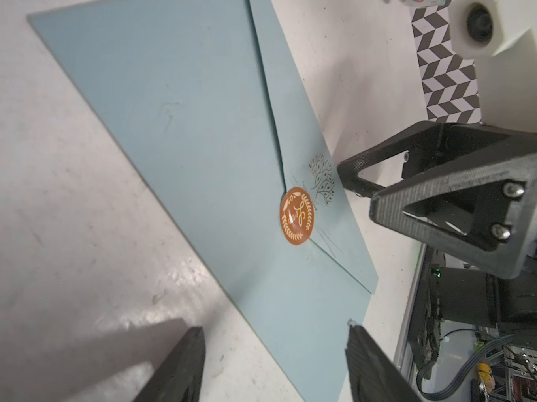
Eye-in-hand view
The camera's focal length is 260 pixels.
the envelope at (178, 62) offset from gripper (L/R):
left by 33 mm
left or right from the jaws to the round seal:
right
approach-axis distance from the jaw tips to the envelope:
51 mm
the envelope height off gripper centerline, wrist view:
up by 81 mm
